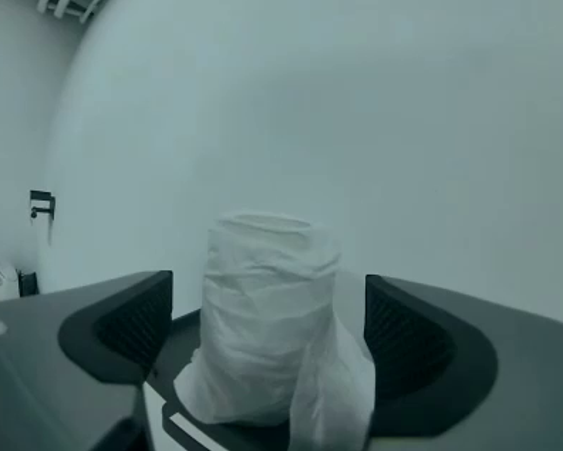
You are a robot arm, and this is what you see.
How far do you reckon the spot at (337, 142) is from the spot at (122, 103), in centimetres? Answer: 43.7 cm.
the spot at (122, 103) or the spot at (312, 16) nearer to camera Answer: The spot at (312, 16).
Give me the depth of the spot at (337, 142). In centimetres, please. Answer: 14.9 cm.
